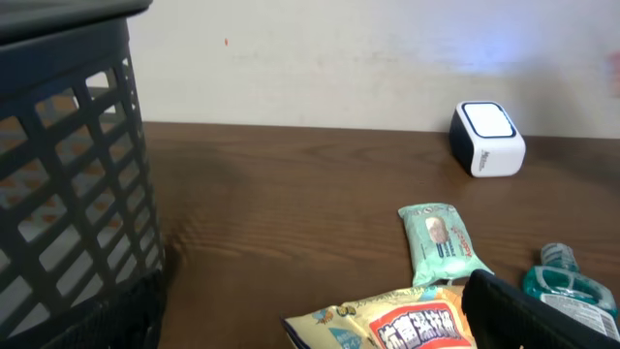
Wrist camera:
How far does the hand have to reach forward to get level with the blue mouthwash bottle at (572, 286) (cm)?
Around 16.2 cm to go.
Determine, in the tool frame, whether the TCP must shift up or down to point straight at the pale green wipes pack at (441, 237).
In the gripper frame, the vertical direction toward the pale green wipes pack at (441, 237) is down.
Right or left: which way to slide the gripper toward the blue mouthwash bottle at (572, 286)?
Right, judging by the image.
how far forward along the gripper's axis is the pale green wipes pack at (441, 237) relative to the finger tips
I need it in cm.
22.1 cm.
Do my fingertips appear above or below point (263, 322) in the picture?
The fingertips appear above point (263, 322) in the picture.
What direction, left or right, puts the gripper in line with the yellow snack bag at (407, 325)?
Confirmed: right.
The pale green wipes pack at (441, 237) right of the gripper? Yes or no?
yes
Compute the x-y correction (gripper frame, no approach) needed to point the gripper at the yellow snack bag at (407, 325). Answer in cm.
To line the gripper up with the yellow snack bag at (407, 325) in its own frame, it should move 8.2 cm to the right and 16.1 cm down.
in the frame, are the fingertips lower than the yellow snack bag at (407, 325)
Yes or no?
No.
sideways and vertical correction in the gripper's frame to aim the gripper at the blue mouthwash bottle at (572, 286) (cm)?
The gripper should go 26.1 cm to the right and 16.6 cm down.
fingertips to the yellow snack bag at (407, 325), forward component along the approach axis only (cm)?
11.3 cm or so.
